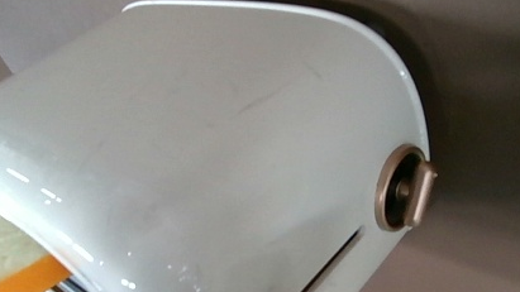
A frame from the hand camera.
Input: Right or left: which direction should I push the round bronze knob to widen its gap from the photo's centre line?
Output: Right.
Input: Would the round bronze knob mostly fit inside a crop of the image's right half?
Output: Yes.
